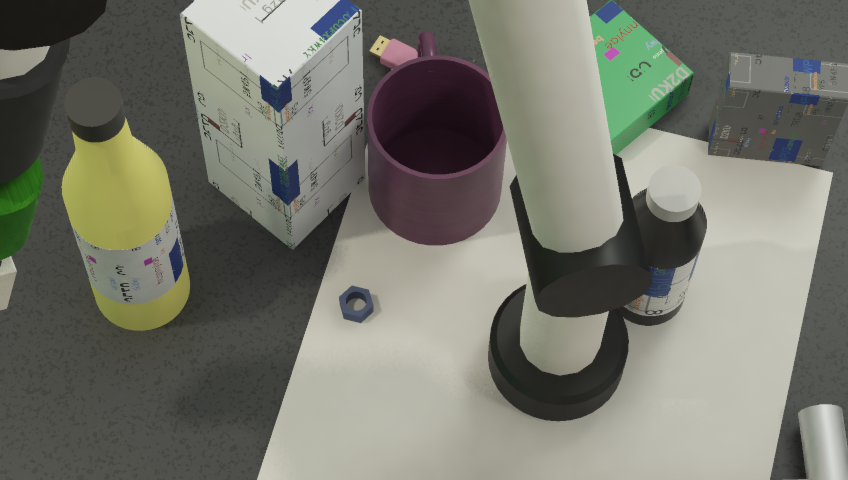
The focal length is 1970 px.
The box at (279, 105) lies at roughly 3.6 feet from the camera.
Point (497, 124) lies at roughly 4.0 feet from the camera.
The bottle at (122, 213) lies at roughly 3.6 feet from the camera.
